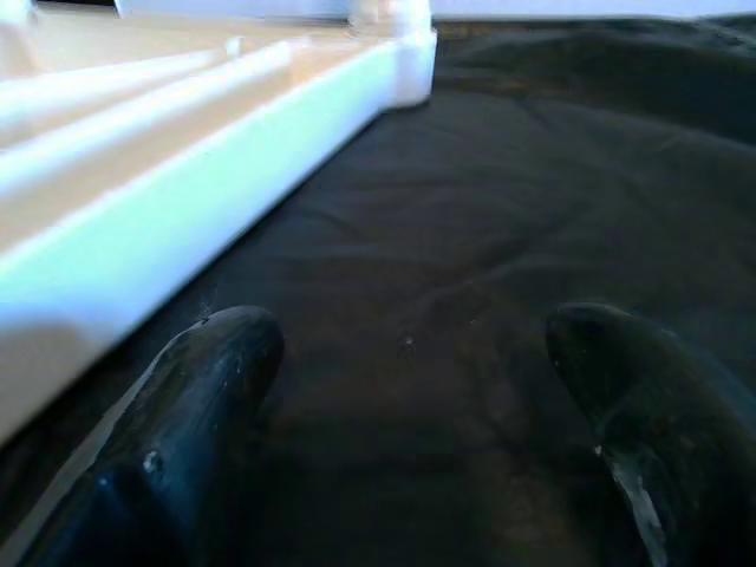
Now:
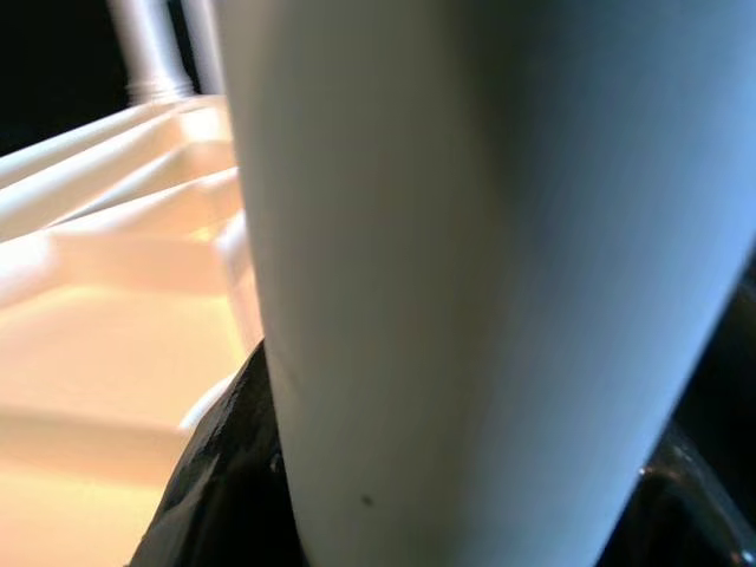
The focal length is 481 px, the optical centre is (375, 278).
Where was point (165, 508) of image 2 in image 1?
on the gripper
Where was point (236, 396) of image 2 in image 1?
on the gripper
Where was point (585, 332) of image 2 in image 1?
out of view
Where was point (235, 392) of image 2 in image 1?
on the gripper
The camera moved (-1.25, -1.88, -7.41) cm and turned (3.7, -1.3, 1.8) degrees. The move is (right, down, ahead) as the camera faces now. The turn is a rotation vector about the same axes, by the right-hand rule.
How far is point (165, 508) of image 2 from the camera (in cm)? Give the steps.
Same point in image 1: it moves with the camera, so can't triangulate
Depth by eye ≈ 5.9 cm
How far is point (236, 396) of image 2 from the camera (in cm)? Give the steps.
Same point in image 1: it moves with the camera, so can't triangulate
Depth by eye ≈ 6.5 cm
